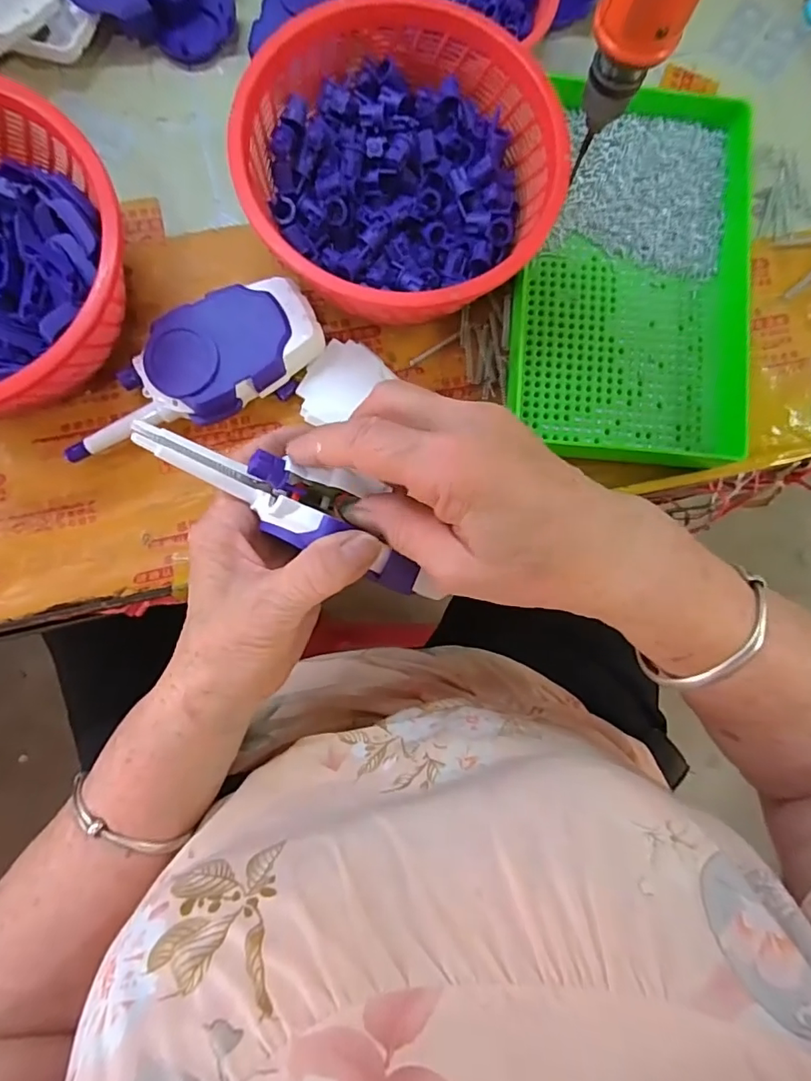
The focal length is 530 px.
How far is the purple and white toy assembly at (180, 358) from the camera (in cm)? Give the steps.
Endpoints: (65, 450), (319, 353)
Physical size ≈ 16.4 cm
Size in pixels = √((319 − 65)² + (450 − 353)²) = 272 px
Distance from the camera = focal length × physical size / size in pixels = 530 × 16.4 / 272 = 32.0 cm
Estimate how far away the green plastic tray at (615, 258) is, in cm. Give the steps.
Endpoints: (644, 89), (637, 464)
Physical size ≈ 24.7 cm
Size in pixels = √((644 − 637)² + (464 − 89)²) = 375 px
Distance from the camera = focal length × physical size / size in pixels = 530 × 24.7 / 375 = 34.9 cm
